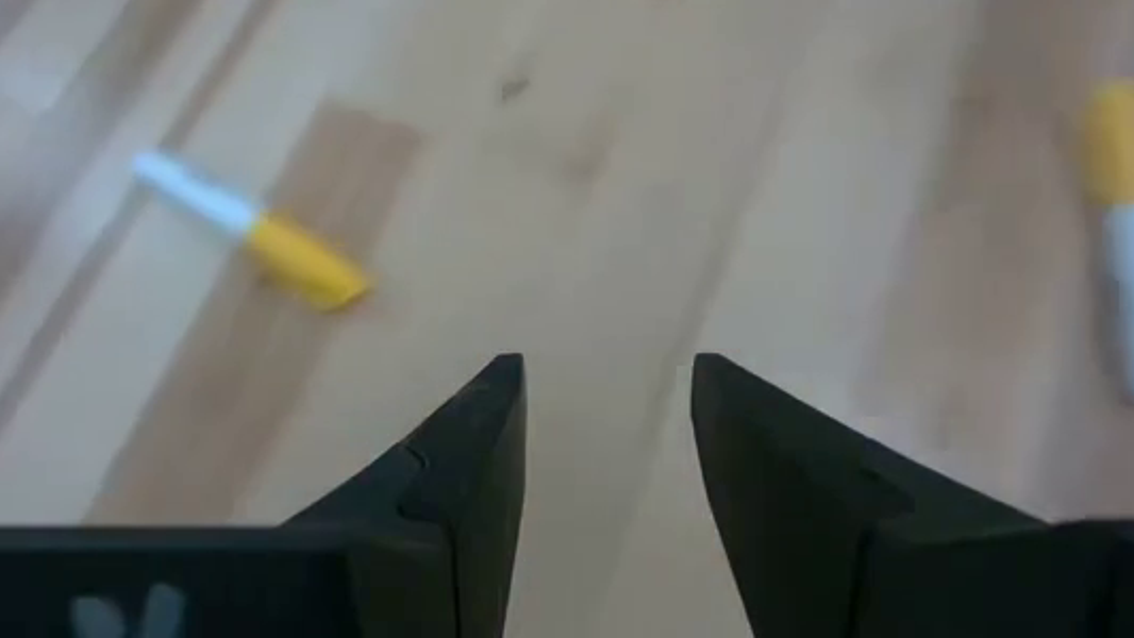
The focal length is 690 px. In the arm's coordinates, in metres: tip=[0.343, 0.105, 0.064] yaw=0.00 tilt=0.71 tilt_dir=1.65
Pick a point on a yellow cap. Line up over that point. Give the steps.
Yellow cap: at (1124, 141)
Spot straight below the gripper: (603, 428)
Gap right in the picture ≈ 0.140 m
Gap up in the picture ≈ 0.073 m
Picture right, in the arm's axes = (cos(yaw), sin(yaw)) = (cos(0.00), sin(0.00)) = (1.000, 0.000)
Picture up, in the arm's axes = (-sin(yaw), cos(yaw)) = (0.000, 1.000)
Move = gap right × picture right + gap up × picture up = 0.140 × (1.000, 0.000) + 0.073 × (0.000, 1.000) = (0.140, 0.073) m
Goal = tip + move = (0.343, 0.105) + (0.140, 0.073) = (0.483, 0.178) m
Distance to move = √(0.140² + 0.073²) = 0.158 m
Lined up already (within 0.02 m)? 0.158 ≥ 0.02, so no
